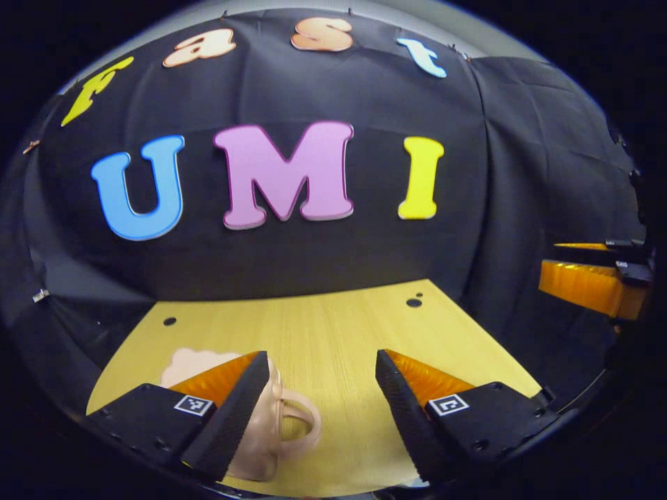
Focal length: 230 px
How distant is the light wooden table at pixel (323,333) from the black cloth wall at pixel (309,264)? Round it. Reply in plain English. The Euclidean distance from the black cloth wall at pixel (309,264) to the light wooden table at pixel (323,333) measures 25 cm.
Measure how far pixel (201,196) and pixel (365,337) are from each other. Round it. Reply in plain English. Measured point to point, pixel (201,196) and pixel (365,337) are 64 cm apart.
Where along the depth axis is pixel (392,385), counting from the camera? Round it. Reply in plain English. The distance from the camera to pixel (392,385) is 10 cm.
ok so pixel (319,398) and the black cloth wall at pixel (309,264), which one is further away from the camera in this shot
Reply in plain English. Measured from the camera, the farther of pixel (319,398) and the black cloth wall at pixel (309,264) is the black cloth wall at pixel (309,264).
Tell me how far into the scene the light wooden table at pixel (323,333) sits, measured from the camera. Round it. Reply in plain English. The distance from the camera to the light wooden table at pixel (323,333) comes out to 58 cm.
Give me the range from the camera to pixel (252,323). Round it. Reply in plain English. As far as I can tell, pixel (252,323) is 63 cm from the camera.
